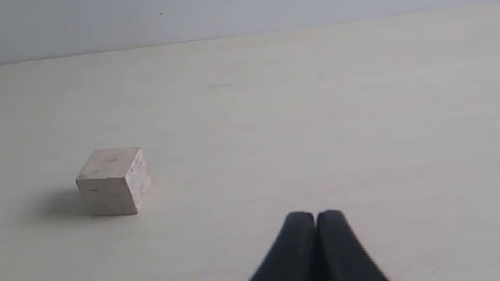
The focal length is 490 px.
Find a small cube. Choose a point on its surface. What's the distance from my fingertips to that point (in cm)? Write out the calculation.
Where the fingertips would meet: pixel (315, 249), depth ≈ 12.0 cm
Small cube: pixel (115, 180), depth ≈ 37.5 cm
Ahead = object depth - fingertip depth = 37.5 - 12.0 = 25.5 cm
Right of the fingertips ≈ -14.9 cm
Down from the fingertips ≈ 1.9 cm
Straight-line distance = √(ahead² + right² + down²) = √(25.5² + (-14.9)² + 1.9²) = 29.6 cm
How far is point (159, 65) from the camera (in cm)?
61.6
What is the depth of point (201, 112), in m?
0.515
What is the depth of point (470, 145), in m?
0.432
